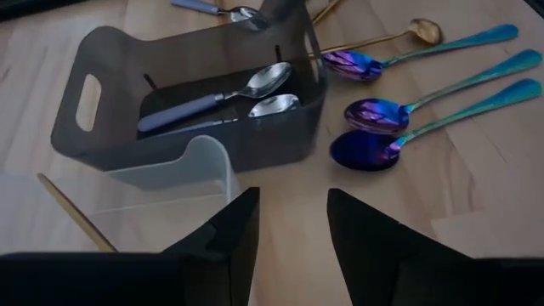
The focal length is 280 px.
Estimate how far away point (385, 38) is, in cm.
29.6
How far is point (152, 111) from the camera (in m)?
0.292
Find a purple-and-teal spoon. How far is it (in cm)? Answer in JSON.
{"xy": [355, 66], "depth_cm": 26.0}
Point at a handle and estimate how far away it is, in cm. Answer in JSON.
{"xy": [501, 33], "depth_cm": 27.6}
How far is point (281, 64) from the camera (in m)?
0.269
